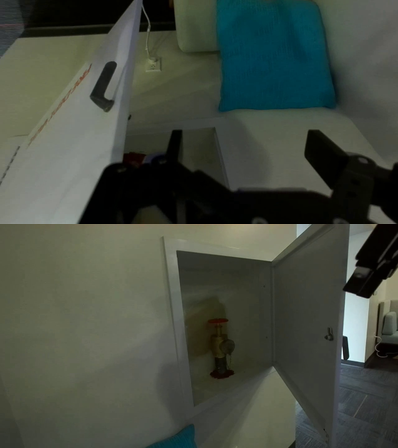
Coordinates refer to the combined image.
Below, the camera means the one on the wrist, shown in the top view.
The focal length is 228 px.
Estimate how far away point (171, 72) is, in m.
1.01
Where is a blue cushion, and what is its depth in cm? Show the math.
Location: (273, 56)
Edge pixels: (220, 56), (327, 52)
Size in pixels = √((327 − 220)² + (56 − 52)²) = 107 px
Physical size ≈ 44.9 cm
Depth = focal length × physical size / size in pixels = 228 × 44.9 / 107 = 95.7 cm
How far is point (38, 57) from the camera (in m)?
1.05
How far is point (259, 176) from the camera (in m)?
0.71
